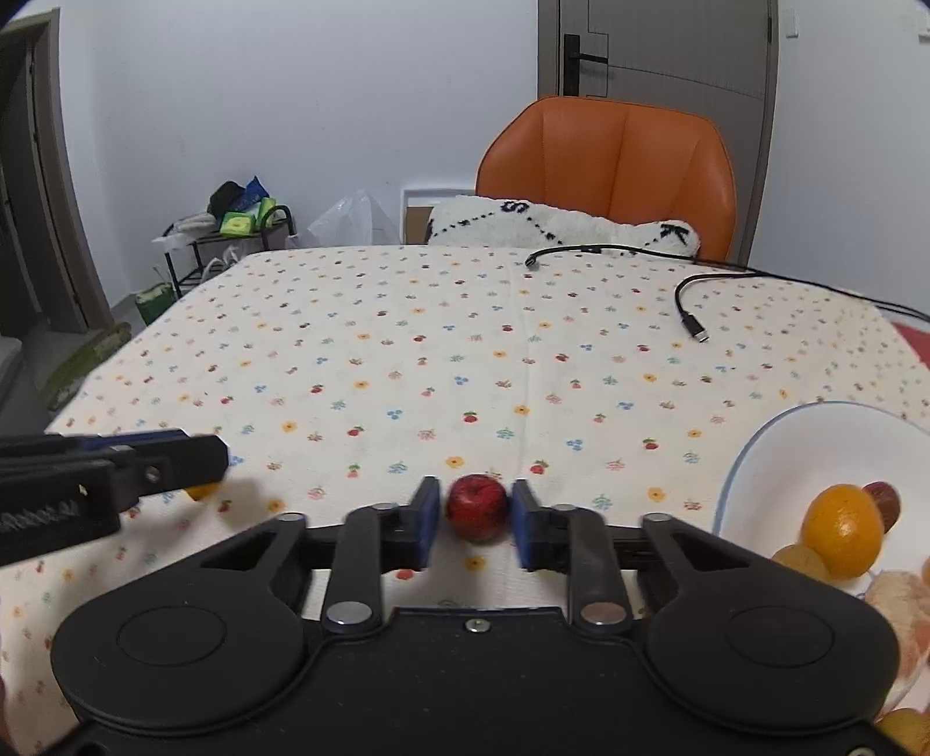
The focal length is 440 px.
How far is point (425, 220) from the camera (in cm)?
151.1
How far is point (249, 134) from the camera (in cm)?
141.7
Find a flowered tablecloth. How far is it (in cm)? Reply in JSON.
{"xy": [406, 348], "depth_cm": 26.7}
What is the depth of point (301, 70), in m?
1.252
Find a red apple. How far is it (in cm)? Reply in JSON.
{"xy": [476, 506], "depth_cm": 15.0}
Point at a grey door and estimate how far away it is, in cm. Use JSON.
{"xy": [657, 47], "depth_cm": 107.0}
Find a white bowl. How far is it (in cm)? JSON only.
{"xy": [749, 460], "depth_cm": 13.6}
